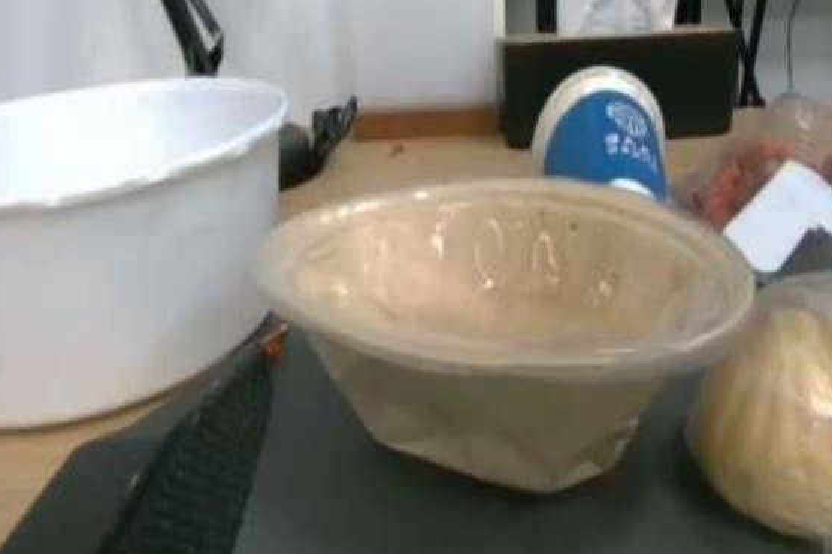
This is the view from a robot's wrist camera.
Could you tell me the width of the bowl at 501,321? Give it in m. Just the number.

0.122

How far would I have to move to get from the bowl at 501,321 to the blue-and-white paper cup at 599,124 in a straight line? Give it in m. Just the number.

0.132

Which has more distance from the camera: the blue-and-white paper cup or the bowl at 501,321?

blue-and-white paper cup

